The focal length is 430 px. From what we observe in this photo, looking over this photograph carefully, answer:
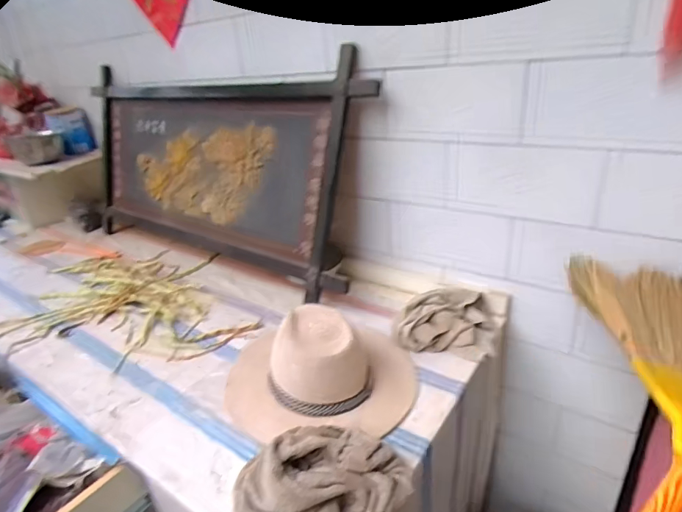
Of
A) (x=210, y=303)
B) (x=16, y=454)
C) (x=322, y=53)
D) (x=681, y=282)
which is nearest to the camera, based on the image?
(x=681, y=282)

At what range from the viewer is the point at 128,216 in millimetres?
1438

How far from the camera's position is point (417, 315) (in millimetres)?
838

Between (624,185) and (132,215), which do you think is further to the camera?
(132,215)

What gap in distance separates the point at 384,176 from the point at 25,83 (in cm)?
147.6

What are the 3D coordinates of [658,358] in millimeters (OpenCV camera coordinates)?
(393, 127, 527)

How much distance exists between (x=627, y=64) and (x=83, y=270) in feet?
4.507

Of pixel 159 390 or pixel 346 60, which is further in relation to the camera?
pixel 346 60

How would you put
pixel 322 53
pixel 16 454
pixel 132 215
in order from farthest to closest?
pixel 132 215, pixel 322 53, pixel 16 454

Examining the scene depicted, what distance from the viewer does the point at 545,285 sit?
0.834 metres

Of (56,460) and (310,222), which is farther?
(310,222)

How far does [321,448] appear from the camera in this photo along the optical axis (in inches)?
21.97

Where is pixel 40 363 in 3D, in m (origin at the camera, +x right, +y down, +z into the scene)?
(-0.647, 0.231, 0.917)

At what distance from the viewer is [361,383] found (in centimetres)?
72.8

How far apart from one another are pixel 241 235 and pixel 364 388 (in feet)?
1.961

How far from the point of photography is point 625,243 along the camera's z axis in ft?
2.386

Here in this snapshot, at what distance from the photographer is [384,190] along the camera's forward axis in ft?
3.173

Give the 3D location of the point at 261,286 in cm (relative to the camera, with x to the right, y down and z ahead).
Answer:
(-20.3, 7.8, 109.4)

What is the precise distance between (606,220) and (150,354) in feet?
2.942

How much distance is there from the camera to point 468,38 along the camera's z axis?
0.740m

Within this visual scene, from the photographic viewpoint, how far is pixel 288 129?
1023mm

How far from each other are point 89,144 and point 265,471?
153.8 cm

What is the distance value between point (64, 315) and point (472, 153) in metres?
0.978
